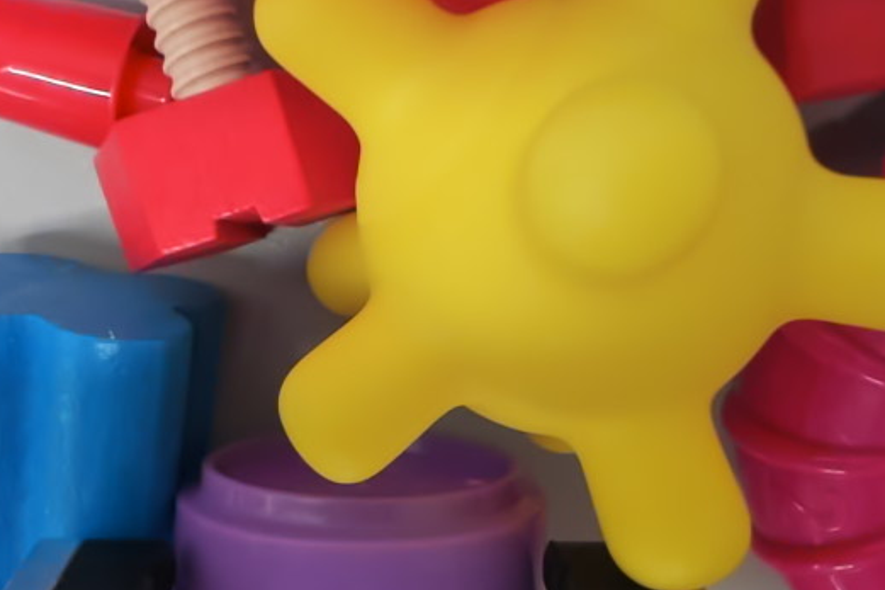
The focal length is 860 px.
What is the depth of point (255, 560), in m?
0.101
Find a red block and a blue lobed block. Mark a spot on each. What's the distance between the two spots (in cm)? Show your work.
Red block: pixel (240, 158), depth ≈ 9.9 cm
Blue lobed block: pixel (51, 383), depth ≈ 10.3 cm
Difference in the image plane ≈ 3.5 cm
Depth difference = 10.3 - 9.9 = 0.4 cm
Straight-line distance = sqrt(difference in the image plane^2 + depth difference^2) = sqrt(3.5^2 + 0.4^2) = 3.5 cm
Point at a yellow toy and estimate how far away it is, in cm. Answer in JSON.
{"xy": [598, 208], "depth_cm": 7.5}
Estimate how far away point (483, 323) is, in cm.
8.5
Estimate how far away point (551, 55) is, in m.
0.080
